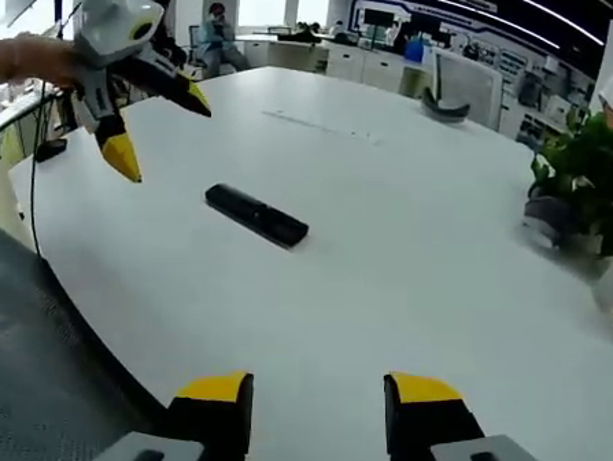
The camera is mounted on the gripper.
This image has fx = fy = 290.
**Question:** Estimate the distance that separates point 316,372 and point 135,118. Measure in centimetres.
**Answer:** ~76.2 centimetres

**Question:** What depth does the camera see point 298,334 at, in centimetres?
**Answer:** ~24.7 centimetres

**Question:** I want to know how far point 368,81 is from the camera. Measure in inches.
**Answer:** ~99.7 inches

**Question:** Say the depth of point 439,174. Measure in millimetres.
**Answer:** ~507 millimetres

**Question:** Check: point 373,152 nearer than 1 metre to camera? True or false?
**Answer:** True

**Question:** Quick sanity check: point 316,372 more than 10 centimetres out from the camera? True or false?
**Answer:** True

